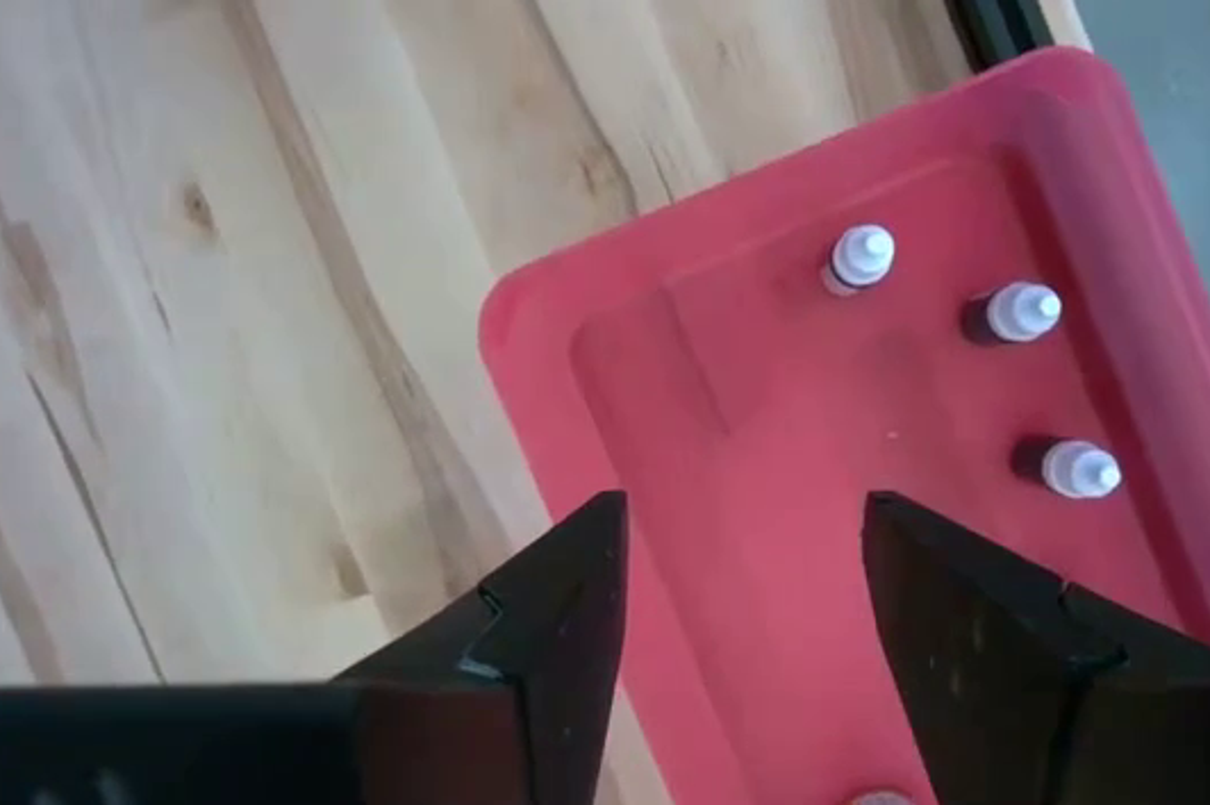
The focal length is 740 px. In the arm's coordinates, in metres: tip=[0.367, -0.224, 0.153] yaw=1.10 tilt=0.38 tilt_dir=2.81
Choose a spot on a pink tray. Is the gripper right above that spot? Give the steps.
Pink tray: pixel (717, 433)
Going straight down, the gripper lands at: (744, 465)
Error right in the image ≈ -0.010 m
Error up in the image ≈ 0.012 m
Image right, in the arm's axes = (cos(yaw), sin(yaw)) = (cos(1.10), sin(1.10)) = (0.454, 0.891)
Image up, in the arm's axes = (-sin(yaw), cos(yaw)) = (-0.891, 0.454)
Move = error right · image right + error up · image up = -0.010 · (0.454, 0.891) + 0.012 · (-0.891, 0.454) = (-0.015, -0.003) m
Target = tip + move = (0.367, -0.224) + (-0.015, -0.003) = (0.352, -0.227) m
Length of the move = √((-0.015)² + (-0.003)²) = 0.015 m
Lined up (within 0.02 m)? 0.015 < 0.02, so yes
